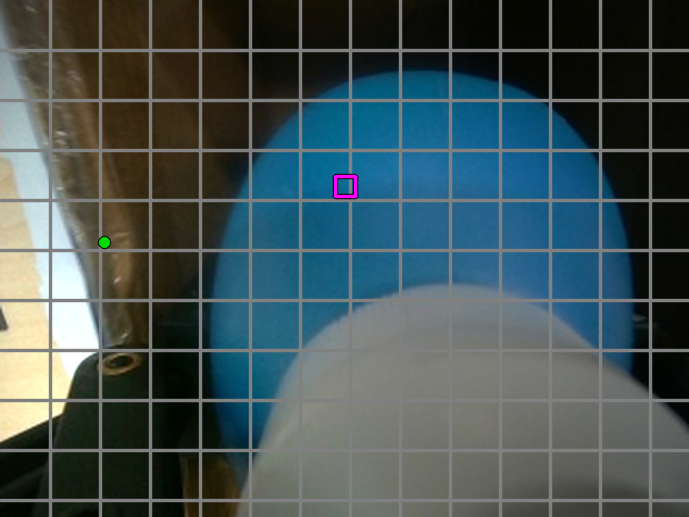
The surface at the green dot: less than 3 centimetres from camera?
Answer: No
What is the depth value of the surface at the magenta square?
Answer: 7.8 centimetres
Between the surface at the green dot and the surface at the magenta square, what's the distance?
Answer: 3.8 centimetres
